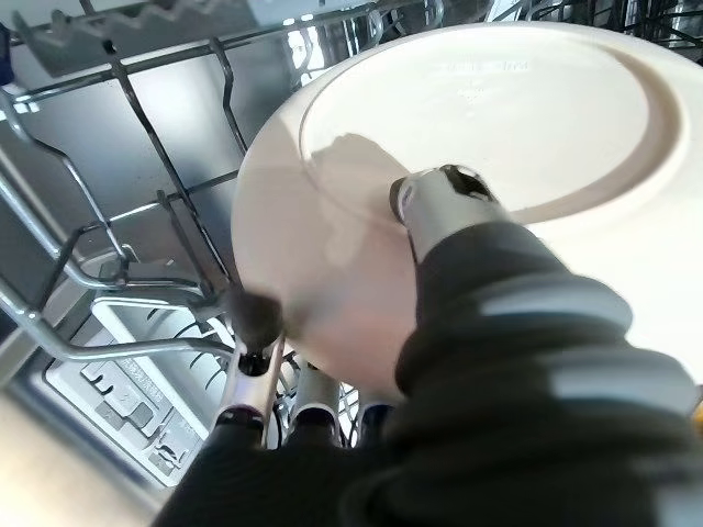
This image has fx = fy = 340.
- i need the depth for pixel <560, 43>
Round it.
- 15 cm
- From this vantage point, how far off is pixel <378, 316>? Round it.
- 11 cm
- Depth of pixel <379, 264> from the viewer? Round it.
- 11 cm
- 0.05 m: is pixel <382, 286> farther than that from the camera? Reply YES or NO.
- YES
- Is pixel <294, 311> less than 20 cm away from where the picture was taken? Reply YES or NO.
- YES
